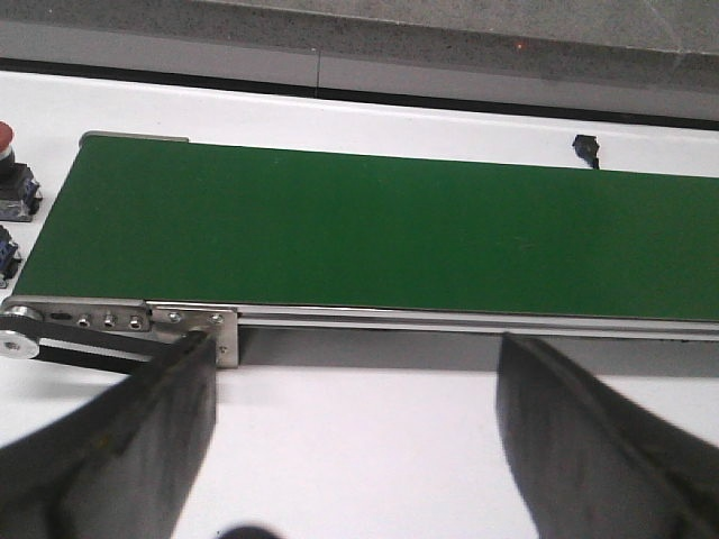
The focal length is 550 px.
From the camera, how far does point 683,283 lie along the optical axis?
384 mm

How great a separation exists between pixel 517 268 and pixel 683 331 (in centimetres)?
11.5

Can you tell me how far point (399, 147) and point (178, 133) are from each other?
21.8 centimetres

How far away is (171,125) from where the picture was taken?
1.774 ft

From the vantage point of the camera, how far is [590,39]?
56.1 centimetres

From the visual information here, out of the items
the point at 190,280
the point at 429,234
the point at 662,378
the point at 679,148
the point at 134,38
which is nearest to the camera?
the point at 190,280

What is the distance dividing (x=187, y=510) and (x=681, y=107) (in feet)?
2.094

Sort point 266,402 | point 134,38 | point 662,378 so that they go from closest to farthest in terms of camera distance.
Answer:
point 266,402
point 662,378
point 134,38

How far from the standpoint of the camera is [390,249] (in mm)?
374

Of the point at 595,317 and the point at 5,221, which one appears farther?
the point at 5,221

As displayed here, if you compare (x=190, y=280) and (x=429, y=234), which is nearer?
(x=190, y=280)

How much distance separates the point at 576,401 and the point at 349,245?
0.288 metres

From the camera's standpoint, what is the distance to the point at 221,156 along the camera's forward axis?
416 millimetres

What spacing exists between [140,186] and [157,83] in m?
0.256

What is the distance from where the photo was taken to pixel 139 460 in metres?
0.082

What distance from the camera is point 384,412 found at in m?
0.368

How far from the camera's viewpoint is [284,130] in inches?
21.95

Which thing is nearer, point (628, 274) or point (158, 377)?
point (158, 377)

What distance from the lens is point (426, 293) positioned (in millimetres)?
352

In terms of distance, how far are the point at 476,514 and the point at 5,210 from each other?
1.323ft

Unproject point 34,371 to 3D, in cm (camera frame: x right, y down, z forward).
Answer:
(-21.0, 8.2, 35.8)

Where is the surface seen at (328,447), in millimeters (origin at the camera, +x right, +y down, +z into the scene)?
(-20, 128, 348)

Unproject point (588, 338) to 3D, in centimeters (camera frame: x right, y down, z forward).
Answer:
(15.5, 6.4, 37.7)
